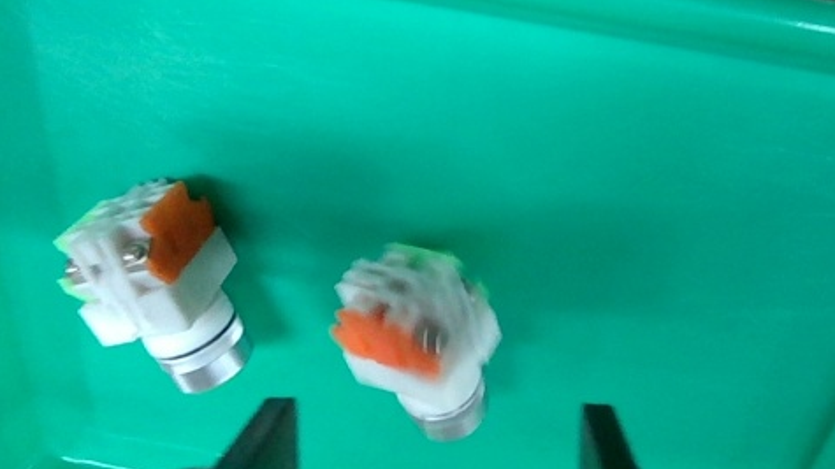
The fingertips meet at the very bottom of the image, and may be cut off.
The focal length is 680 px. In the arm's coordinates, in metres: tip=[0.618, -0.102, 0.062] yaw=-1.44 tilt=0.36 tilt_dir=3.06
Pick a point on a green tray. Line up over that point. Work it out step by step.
Green tray: pixel (668, 160)
Spot straight below the gripper: (453, 366)
Offset right in the image ≈ 0.061 m
Offset up in the image ≈ 0.052 m
Image right, in the arm's axes = (cos(yaw), sin(yaw)) = (cos(-1.44), sin(-1.44)) = (0.130, -0.991)
Image up, in the arm's axes = (-sin(yaw), cos(yaw)) = (0.991, 0.130)
Move = offset right × image right + offset up × image up = 0.061 × (0.130, -0.991) + 0.052 × (0.991, 0.130) = (0.059, -0.054) m
Target = tip + move = (0.618, -0.102) + (0.059, -0.054) = (0.677, -0.156) m
Distance to move = √(0.059² + (-0.054)²) = 0.080 m
Lined up before moving (within 0.02 m)? 0.080 ≥ 0.02, so no
